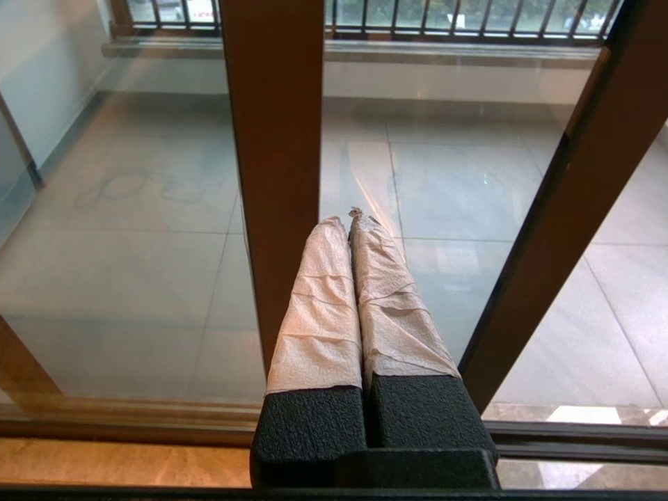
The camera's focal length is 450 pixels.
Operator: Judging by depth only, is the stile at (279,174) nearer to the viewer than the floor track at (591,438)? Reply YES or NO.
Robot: YES
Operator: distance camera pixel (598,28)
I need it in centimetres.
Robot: Approximately 43.9 cm
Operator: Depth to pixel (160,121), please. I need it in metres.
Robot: Approximately 0.442 m
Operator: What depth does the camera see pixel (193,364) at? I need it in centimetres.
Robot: Approximately 79.7 cm
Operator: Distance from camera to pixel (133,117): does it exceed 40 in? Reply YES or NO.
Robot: NO
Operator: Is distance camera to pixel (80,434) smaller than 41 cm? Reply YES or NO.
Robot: NO
